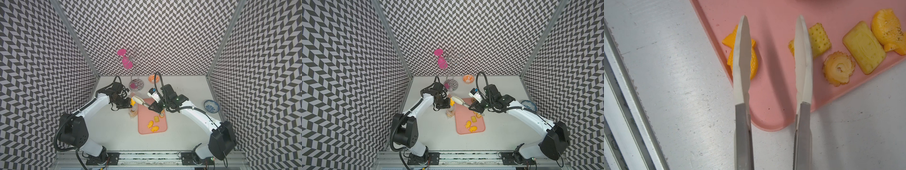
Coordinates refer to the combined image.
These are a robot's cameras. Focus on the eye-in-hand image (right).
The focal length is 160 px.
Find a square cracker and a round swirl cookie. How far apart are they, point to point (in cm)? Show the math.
Square cracker: at (819, 41), depth ≈ 20.6 cm
Round swirl cookie: at (839, 68), depth ≈ 20.6 cm
Gap across the image ≈ 4.1 cm
Depth gap = 20.6 − 20.6 = 0.0 cm
Distance = √(gap across the image² + depth gap²) = √(4.1² + 0.0²) = 4.1 cm
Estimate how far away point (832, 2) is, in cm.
22.0
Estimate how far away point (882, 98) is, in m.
0.249
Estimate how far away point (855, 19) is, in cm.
22.3
